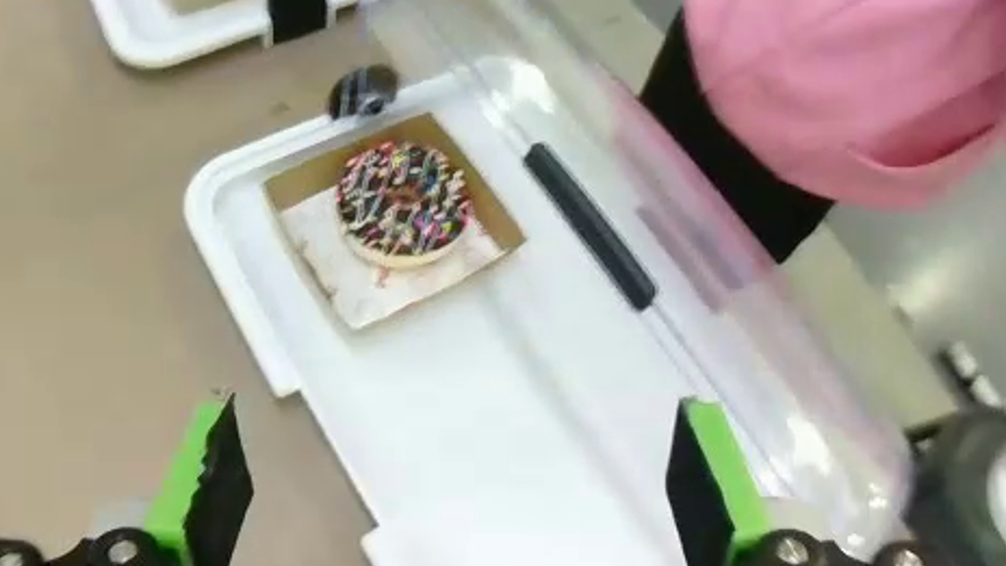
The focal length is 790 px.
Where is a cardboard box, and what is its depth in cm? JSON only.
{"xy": [298, 185], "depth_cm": 54.9}
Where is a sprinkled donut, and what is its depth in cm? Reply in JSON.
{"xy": [404, 204], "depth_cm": 53.4}
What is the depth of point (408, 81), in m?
0.63
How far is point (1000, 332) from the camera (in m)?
1.76
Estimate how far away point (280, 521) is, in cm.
44.6
